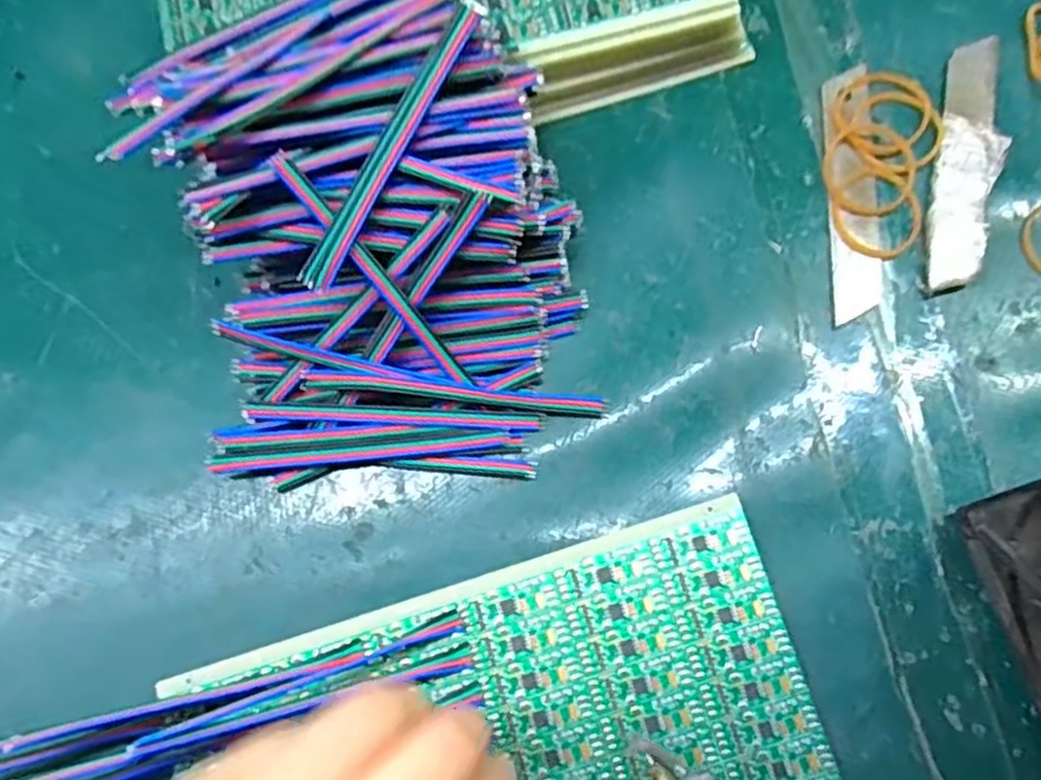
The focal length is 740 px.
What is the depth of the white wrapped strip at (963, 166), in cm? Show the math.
Edge pixels: (988, 37), (953, 290)
Actual size ≈ 9.0 cm
Apparent size = √((988 − 953)² + (290 − 37)²) = 255 px
Distance = focal length × actual size ÷ apparent size = 740 × 9.0 ÷ 255 = 26.1 cm
